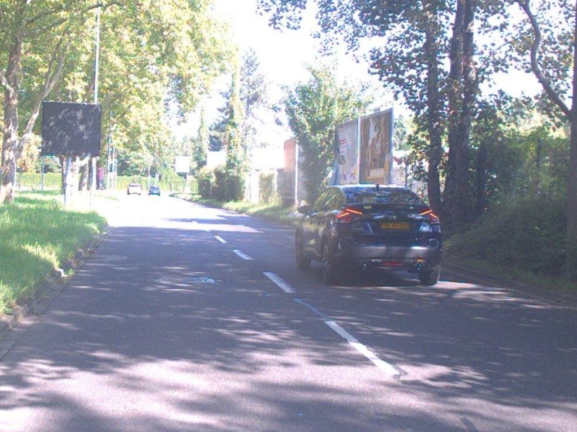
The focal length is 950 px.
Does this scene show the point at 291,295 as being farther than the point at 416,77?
No

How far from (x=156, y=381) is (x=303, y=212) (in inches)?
1286

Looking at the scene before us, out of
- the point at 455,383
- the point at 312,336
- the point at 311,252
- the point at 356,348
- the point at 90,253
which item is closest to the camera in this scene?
the point at 455,383

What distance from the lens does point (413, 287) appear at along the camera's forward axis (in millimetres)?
14252

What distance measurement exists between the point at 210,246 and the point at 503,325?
1330 centimetres

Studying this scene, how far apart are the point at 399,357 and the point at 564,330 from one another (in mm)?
2509

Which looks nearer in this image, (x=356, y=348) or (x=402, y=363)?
(x=402, y=363)

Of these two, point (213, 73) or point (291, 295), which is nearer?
point (291, 295)

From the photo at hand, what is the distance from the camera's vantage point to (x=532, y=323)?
35.7 ft

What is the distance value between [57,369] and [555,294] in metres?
8.24

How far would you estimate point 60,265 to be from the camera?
50.1 ft

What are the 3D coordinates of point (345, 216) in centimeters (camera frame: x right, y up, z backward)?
(82, -1, -1396)

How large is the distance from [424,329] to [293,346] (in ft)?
6.32

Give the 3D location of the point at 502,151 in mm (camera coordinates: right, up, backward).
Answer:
(4244, 1229, -19449)

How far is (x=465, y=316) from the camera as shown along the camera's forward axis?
1127cm

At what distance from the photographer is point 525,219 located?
54.7 ft

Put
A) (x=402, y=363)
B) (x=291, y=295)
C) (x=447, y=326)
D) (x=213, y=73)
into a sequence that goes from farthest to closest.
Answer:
(x=213, y=73) → (x=291, y=295) → (x=447, y=326) → (x=402, y=363)

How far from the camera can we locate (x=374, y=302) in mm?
12437

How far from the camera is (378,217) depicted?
1399 centimetres

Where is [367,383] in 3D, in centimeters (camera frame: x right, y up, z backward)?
(59, -121, -734)

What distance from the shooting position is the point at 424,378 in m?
7.54

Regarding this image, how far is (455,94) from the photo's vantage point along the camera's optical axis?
20.7m

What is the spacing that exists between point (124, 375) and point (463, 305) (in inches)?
241
